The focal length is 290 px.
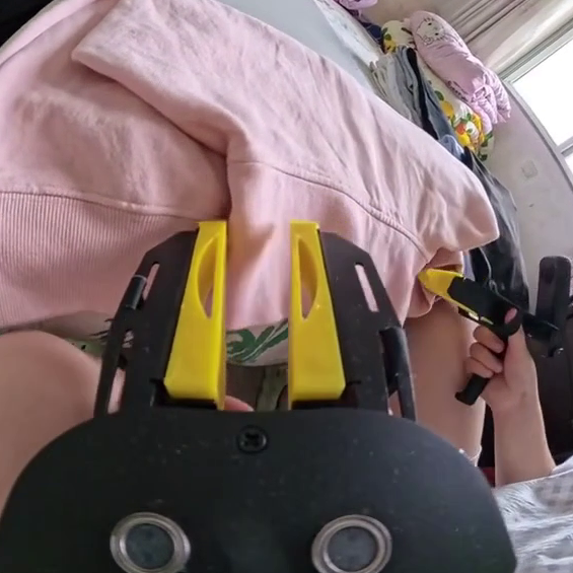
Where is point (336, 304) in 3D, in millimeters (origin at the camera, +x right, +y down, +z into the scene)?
(15, 6, 88)

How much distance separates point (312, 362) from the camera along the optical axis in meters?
0.074

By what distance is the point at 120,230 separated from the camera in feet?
0.466

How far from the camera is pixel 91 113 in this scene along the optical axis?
130mm

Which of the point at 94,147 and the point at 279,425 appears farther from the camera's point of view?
the point at 94,147

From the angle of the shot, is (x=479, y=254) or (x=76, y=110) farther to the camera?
(x=479, y=254)

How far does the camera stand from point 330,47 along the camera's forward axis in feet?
1.770

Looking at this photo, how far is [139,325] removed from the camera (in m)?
0.076

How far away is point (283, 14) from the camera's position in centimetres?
44.2

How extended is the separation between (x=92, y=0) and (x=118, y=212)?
294 millimetres

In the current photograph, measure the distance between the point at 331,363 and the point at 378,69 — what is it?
3.646 feet

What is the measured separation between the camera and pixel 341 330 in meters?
0.081

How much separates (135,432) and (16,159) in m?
0.165

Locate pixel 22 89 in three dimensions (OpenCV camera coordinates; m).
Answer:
(-0.174, -0.117, 0.102)

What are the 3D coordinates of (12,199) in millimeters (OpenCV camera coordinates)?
(-147, -37, 103)

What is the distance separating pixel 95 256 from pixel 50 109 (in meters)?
0.106

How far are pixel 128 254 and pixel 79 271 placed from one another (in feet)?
0.105

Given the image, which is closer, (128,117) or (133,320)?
(133,320)

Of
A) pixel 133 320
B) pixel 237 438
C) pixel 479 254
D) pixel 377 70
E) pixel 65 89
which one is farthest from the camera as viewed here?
pixel 377 70

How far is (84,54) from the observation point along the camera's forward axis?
0.405 feet

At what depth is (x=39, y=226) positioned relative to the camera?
0.117m

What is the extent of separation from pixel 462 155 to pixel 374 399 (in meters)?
0.808

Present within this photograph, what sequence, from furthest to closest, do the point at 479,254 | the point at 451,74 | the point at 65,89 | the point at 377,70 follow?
the point at 451,74
the point at 377,70
the point at 479,254
the point at 65,89
